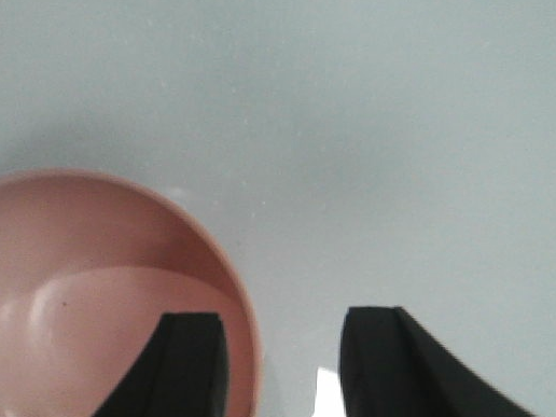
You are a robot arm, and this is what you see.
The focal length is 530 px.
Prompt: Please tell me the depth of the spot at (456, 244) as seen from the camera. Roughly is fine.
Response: about 24 cm

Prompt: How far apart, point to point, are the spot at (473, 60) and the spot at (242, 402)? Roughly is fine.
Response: about 18 cm

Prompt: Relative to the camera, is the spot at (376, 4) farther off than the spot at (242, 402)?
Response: yes

